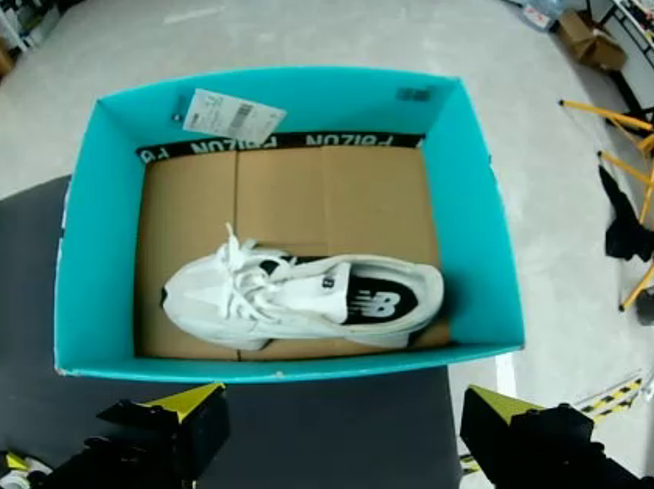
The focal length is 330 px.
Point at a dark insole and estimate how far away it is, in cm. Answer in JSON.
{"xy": [378, 300], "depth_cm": 30.7}
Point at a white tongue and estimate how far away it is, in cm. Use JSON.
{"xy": [322, 295], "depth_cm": 27.2}
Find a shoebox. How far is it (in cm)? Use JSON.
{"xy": [325, 160], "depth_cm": 41.6}
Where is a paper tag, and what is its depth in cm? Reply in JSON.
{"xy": [215, 114], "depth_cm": 32.1}
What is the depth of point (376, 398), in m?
0.370
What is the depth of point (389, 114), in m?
0.357
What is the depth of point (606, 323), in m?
1.282
